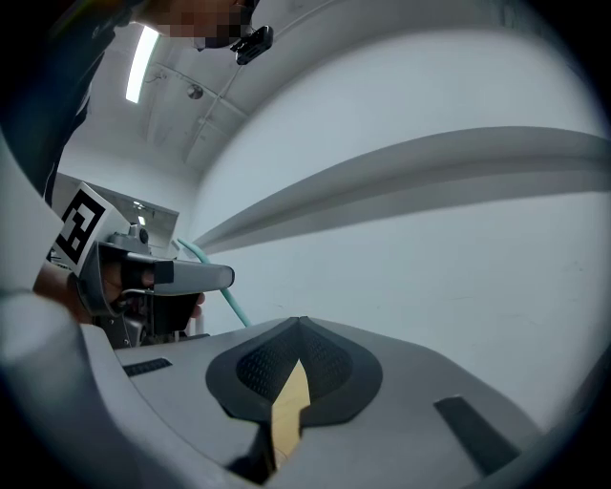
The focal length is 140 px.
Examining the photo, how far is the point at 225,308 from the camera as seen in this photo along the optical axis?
97.7 centimetres

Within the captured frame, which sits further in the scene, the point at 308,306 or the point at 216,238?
the point at 216,238

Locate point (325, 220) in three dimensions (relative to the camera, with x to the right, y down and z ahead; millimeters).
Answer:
(86, -100, 610)

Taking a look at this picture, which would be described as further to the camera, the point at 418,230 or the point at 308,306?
the point at 308,306

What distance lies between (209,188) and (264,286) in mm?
1505

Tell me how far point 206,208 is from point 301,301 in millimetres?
1412

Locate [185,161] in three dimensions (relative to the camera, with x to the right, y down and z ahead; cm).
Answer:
(-227.4, -155.5, 206.1)

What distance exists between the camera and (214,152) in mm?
1994

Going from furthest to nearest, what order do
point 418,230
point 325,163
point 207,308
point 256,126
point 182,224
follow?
1. point 182,224
2. point 207,308
3. point 256,126
4. point 325,163
5. point 418,230

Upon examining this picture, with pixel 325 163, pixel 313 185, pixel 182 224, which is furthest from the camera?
pixel 182 224

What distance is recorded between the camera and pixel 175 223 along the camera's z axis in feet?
6.62

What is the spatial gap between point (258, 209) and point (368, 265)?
2.002 ft

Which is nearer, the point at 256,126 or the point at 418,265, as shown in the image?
the point at 418,265

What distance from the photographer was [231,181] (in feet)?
3.36

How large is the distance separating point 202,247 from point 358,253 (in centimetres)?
187.0

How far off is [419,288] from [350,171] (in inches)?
17.39

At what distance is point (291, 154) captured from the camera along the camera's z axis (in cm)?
61.1

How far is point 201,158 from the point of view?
2071 millimetres

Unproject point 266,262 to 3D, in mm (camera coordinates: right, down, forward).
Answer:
(-212, 105, 782)

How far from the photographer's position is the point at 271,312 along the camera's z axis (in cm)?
68.7

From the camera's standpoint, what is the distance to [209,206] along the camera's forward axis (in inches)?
50.34

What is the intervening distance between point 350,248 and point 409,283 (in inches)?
8.99

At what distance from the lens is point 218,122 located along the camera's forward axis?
150.7cm
